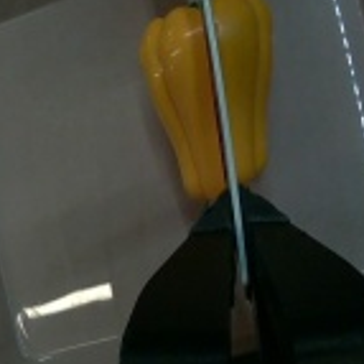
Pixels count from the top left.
The spot at pixel [355, 200] or the spot at pixel [72, 151], which one's closer?
spot at pixel [355, 200]
As seen in the photo, which lies farther from the camera: the spot at pixel [75, 31] or the spot at pixel [238, 319]?
spot at pixel [75, 31]
Where along the depth axis is the pink board at [47, 158], counting from the camera? Give it in centimeters. Digits only.
21.5
The pink board at [47, 158] to the spot at pixel [312, 334], how far? Give it in centimeters. Digits only.
17.4
